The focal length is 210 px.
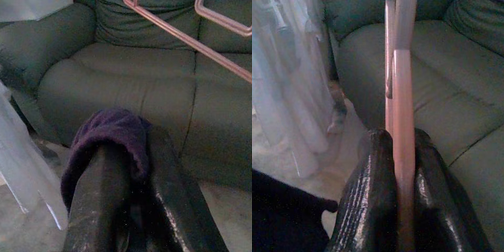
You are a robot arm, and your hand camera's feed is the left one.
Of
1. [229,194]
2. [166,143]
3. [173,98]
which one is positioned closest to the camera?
[166,143]

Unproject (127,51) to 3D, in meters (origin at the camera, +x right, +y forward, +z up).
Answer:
(0.006, 0.912, 0.322)

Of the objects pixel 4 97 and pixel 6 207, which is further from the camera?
pixel 6 207

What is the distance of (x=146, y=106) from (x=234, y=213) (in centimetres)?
52.5

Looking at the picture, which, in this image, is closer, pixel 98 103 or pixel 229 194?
pixel 98 103

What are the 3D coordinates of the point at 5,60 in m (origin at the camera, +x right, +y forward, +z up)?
(-0.399, 0.679, 0.217)

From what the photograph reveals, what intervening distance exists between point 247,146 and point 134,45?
24.26 inches

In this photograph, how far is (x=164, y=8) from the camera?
2.891 ft

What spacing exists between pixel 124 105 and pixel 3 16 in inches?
24.76

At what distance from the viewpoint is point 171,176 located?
0.202 ft

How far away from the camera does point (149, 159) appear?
0.222 feet

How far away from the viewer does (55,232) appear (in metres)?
0.768

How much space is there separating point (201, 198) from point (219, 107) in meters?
0.583

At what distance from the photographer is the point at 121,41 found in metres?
0.944

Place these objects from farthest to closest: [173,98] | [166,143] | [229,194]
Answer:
[229,194]
[173,98]
[166,143]

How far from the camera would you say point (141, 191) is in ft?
0.217

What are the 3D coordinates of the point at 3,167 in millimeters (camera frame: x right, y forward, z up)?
(-317, 532, -108)

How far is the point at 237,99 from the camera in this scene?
0.607 meters

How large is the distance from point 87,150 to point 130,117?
21 millimetres

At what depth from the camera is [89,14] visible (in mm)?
979

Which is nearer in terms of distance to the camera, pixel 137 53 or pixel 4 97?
pixel 4 97

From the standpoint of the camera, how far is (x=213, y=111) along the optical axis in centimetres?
58.7

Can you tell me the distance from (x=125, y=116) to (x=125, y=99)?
0.569 meters
